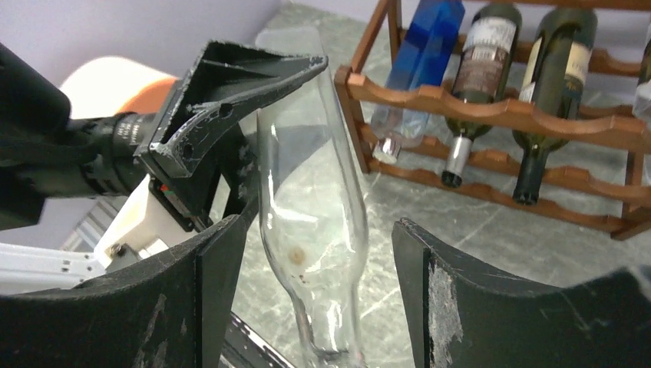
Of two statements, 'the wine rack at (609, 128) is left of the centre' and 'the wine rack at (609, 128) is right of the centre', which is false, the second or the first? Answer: The first
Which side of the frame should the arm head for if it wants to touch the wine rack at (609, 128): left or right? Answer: Right
